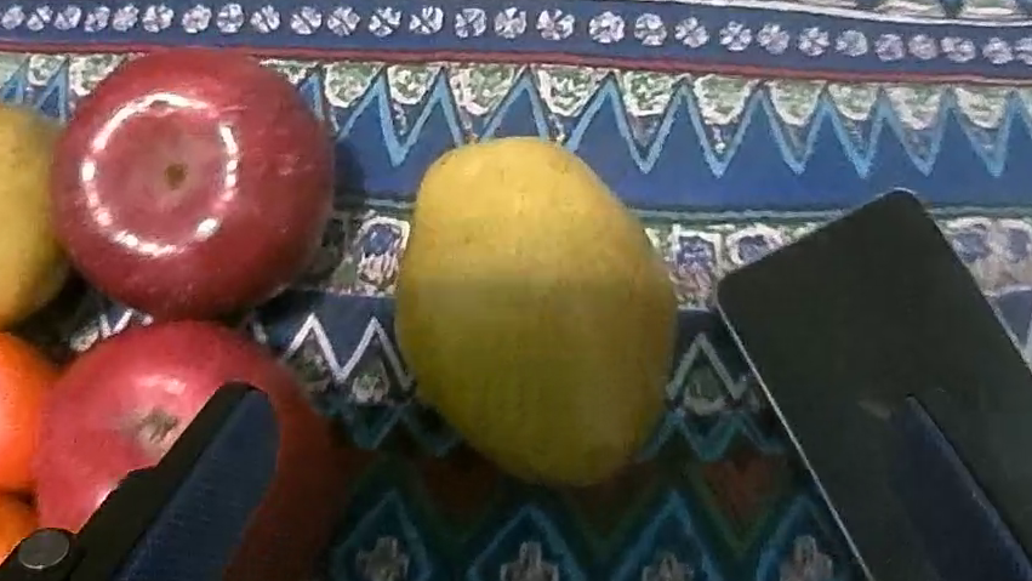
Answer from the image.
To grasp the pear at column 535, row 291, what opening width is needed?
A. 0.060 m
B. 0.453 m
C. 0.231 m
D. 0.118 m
A
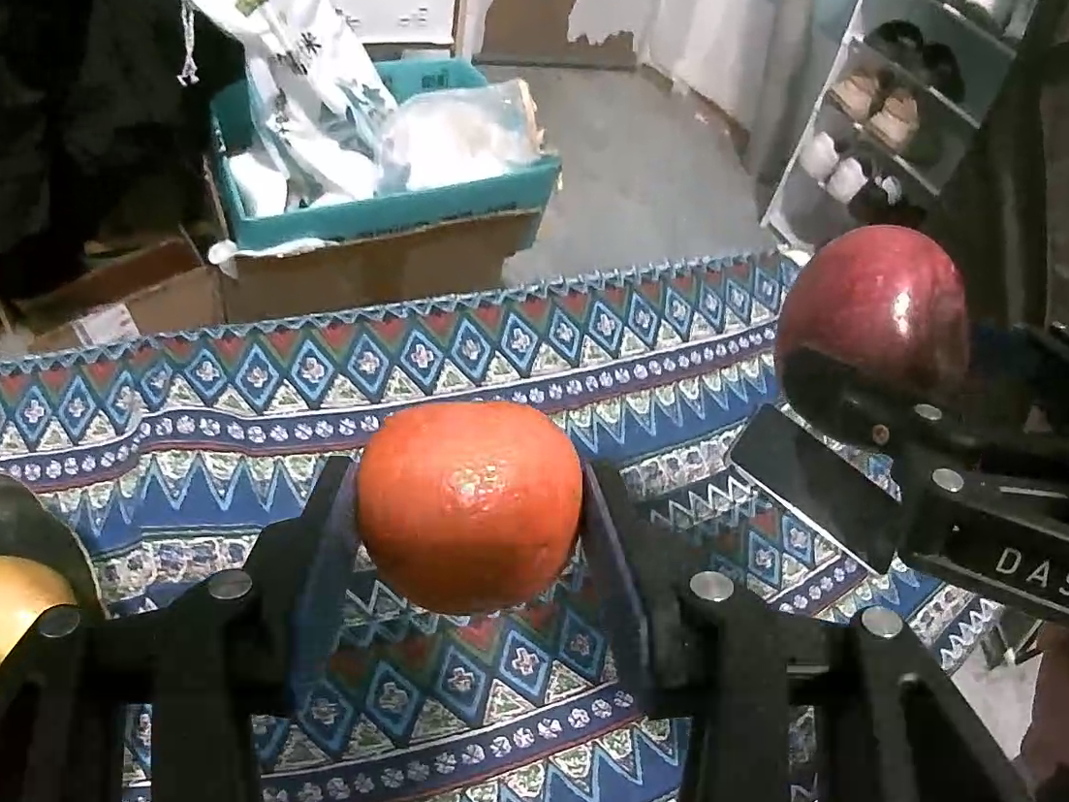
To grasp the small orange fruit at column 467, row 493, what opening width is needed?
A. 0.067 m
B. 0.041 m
B
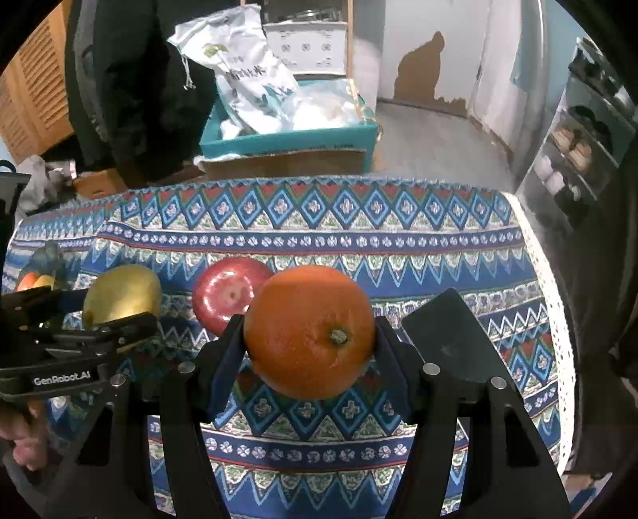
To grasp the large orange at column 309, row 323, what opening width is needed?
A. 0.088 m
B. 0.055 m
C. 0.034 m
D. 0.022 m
B
